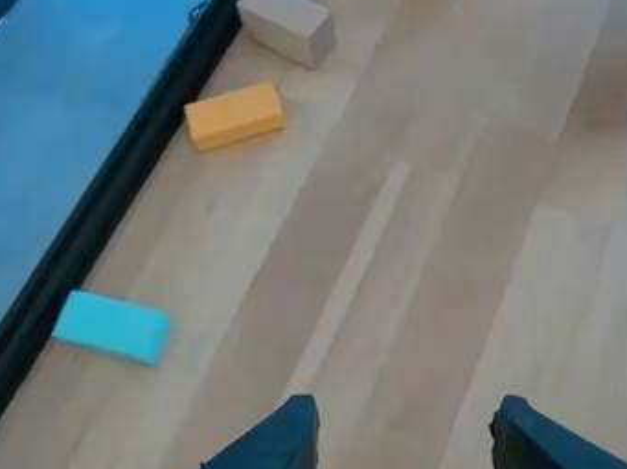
Operator: I want to know how far the teal block @ column 107, row 324 is from the camera. Answer in centimetres. Tell me briefly.
Robot: About 34.6 centimeters from the camera.
Operator: Quick question, how long is the teal block @ column 107, row 324, in centimetres? Tell me briefly.
Robot: Somewhere around 6.5 centimeters.
Operator: Determine the length of the orange block @ column 238, row 114. Answer in centimetres. Answer in a sentence.
Robot: It measures roughly 6.2 centimeters.
